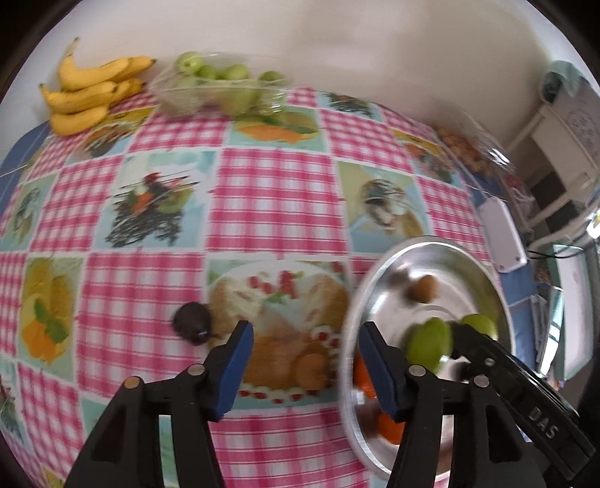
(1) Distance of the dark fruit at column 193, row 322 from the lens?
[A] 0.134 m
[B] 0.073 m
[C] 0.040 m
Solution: [A]
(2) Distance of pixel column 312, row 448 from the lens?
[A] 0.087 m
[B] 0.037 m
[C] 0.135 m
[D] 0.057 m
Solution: [C]
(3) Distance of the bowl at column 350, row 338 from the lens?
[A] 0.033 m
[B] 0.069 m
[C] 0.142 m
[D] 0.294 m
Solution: [C]
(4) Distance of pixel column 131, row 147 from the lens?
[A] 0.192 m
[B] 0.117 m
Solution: [A]
